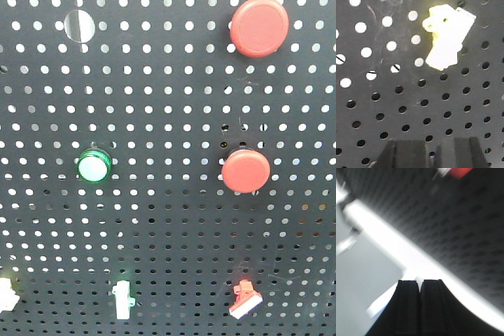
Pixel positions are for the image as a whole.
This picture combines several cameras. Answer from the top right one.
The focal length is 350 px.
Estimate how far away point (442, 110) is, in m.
0.25
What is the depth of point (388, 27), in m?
0.20
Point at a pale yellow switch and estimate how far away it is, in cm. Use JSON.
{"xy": [446, 36], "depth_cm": 20.5}
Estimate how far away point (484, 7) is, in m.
0.22
